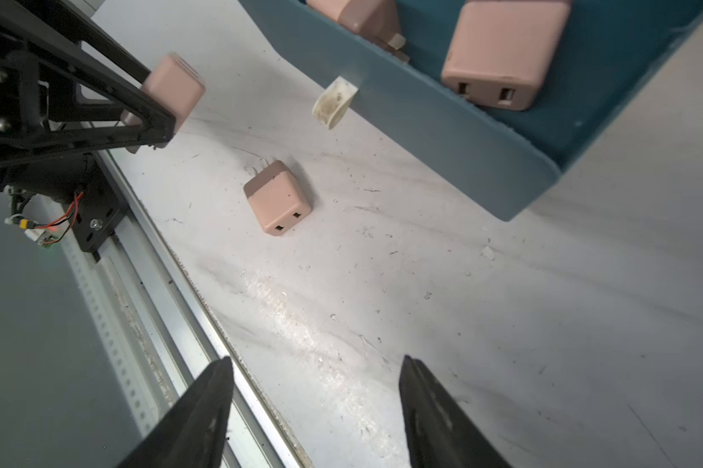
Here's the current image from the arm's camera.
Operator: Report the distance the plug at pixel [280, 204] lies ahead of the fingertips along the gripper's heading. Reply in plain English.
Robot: Close to 5.7 inches.
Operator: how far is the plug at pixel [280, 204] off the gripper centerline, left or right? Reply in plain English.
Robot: I'd say 1.3 inches left.
